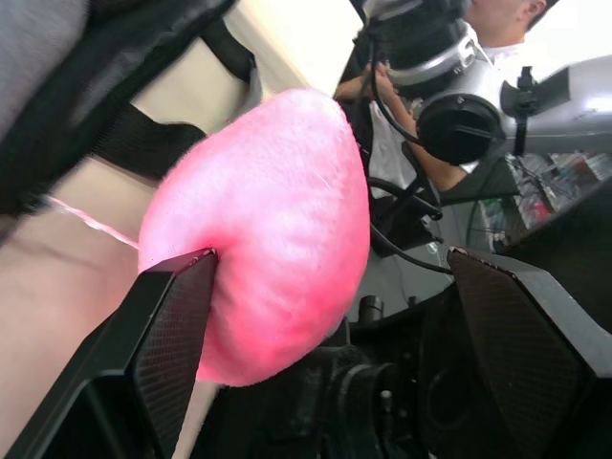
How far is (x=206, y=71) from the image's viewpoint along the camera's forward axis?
21.1cm

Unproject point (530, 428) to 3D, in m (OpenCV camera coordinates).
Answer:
(0.042, 0.037, 0.069)

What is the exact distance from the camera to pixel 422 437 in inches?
8.21

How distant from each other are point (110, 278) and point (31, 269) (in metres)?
0.021

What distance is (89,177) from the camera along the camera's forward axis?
0.132 meters

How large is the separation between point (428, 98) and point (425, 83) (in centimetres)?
1.5

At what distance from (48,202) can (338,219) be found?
0.093 metres

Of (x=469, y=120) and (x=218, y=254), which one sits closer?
(x=218, y=254)

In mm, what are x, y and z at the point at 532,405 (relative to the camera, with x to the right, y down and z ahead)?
(42, 33, 68)

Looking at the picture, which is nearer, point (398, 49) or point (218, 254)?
point (218, 254)

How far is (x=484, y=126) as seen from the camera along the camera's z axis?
281mm

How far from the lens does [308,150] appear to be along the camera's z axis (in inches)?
3.68

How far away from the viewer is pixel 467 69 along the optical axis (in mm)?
279

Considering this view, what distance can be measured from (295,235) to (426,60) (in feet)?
0.784

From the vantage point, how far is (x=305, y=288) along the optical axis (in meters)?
0.093

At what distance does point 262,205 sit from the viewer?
9.3cm

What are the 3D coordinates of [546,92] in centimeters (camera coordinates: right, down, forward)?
(18.1, -10.1, 27.7)

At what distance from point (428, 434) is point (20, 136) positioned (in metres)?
0.226

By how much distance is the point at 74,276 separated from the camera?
4.55 inches

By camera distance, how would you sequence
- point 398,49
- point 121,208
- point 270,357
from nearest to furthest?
point 270,357 < point 121,208 < point 398,49

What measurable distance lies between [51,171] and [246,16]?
0.705ft

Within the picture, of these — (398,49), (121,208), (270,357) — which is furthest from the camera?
(398,49)

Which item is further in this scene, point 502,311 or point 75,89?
point 75,89
